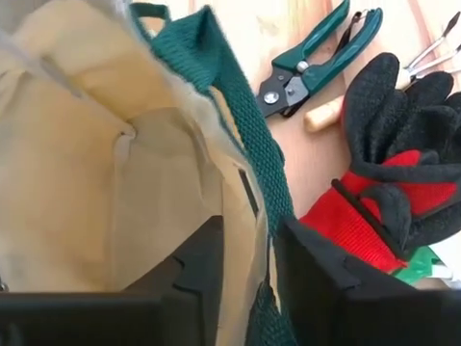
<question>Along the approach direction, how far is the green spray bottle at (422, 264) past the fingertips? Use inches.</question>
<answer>roughly 2.8 inches</answer>
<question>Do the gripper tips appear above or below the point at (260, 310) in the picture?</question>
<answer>above</answer>
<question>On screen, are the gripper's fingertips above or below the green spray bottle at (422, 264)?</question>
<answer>above</answer>
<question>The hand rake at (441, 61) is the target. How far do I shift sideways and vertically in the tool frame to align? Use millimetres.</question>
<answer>right by 177 millimetres, then up by 53 millimetres</answer>
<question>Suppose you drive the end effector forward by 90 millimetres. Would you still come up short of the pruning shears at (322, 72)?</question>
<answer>yes</answer>
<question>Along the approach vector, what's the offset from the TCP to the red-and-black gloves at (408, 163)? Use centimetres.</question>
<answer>roughly 8.6 centimetres</answer>
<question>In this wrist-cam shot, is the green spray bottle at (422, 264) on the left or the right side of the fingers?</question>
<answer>right</answer>
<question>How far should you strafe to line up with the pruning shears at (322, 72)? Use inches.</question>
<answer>right by 2.8 inches</answer>
